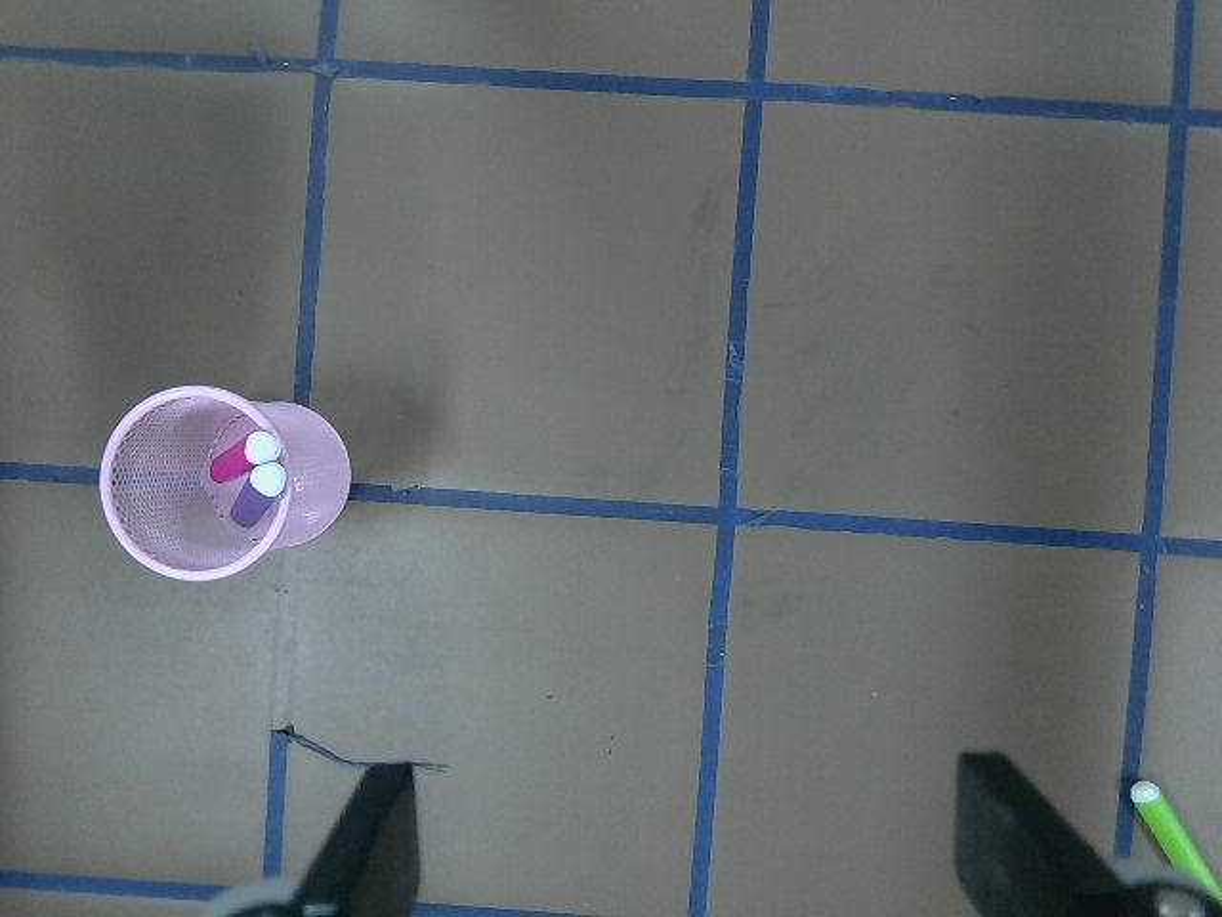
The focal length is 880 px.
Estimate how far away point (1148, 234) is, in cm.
49.6
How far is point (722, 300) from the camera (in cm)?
50.0
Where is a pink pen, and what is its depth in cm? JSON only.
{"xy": [260, 447], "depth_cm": 38.9}
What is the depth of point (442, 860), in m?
0.508
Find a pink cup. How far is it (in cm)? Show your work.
Position in the image: (163, 505)
Opposite edges: (101, 464), (339, 512)
Span in pixels = √((339 - 101)² + (512 - 464)²) = 243 px
Physical span ≈ 11.8 cm
Distance from the camera = focal length · physical span / span in pixels = 880 · 11.8 / 243 = 42.7 cm
